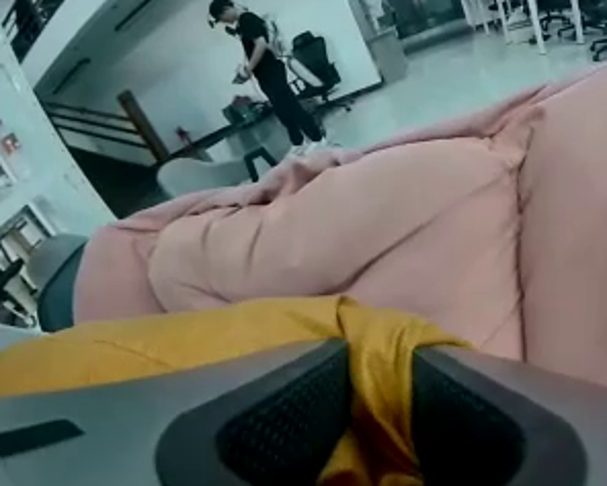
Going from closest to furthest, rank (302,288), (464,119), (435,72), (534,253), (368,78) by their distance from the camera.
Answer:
1. (534,253)
2. (464,119)
3. (302,288)
4. (435,72)
5. (368,78)

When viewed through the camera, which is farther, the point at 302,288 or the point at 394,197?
the point at 302,288

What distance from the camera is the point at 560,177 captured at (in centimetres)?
13.5

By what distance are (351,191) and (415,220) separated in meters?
0.05

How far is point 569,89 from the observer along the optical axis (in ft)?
0.43

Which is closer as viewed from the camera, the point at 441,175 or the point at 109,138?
the point at 441,175

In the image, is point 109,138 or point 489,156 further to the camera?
point 109,138

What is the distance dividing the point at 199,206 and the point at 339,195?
0.585 feet

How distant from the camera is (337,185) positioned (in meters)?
0.22

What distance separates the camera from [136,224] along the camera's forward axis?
15.18 inches

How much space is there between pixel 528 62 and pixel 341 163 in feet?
11.21

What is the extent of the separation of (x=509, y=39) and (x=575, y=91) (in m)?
4.55

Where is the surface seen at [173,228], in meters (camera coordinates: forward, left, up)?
(0.332, 0.139, 0.013)

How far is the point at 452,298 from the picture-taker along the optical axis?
191 millimetres

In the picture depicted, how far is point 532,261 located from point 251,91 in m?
4.67

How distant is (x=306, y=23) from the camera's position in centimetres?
344.4

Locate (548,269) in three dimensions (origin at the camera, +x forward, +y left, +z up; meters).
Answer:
(0.151, -0.144, -0.022)

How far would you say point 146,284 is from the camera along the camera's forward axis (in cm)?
36.9

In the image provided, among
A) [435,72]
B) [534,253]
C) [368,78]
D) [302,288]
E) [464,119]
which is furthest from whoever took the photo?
[368,78]

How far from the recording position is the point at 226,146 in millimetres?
2803

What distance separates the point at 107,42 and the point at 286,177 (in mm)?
5591

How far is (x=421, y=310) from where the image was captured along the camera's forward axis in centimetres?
20.1

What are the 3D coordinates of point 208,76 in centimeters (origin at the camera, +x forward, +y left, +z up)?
(413.1, 148.3, 234.2)
